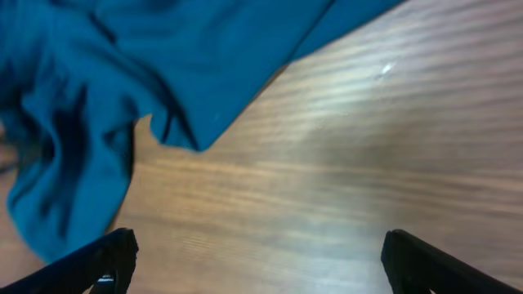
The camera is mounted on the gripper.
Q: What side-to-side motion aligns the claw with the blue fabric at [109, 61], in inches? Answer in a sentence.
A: Lining my fingers up with the blue fabric at [109, 61] takes a sideways move of 6.7 in left.
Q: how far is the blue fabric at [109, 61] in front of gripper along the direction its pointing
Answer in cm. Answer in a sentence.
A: The approach-axis offset between the TCP and the blue fabric at [109, 61] is 23.7 cm.
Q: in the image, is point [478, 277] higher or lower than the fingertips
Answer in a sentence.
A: In the image, point [478, 277] appears lower than the fingertips.
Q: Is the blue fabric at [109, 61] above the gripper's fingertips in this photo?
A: Yes.
